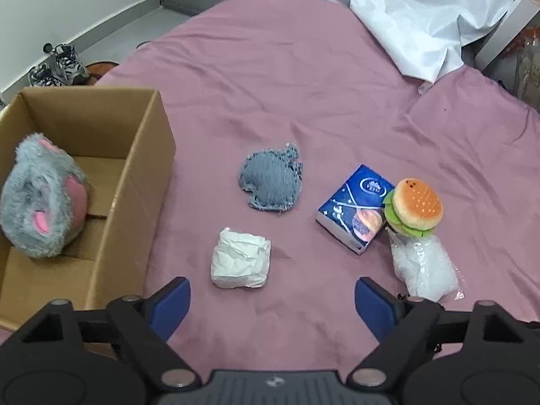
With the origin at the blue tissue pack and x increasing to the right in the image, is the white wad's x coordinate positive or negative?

negative

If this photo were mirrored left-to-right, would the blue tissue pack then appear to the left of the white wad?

yes

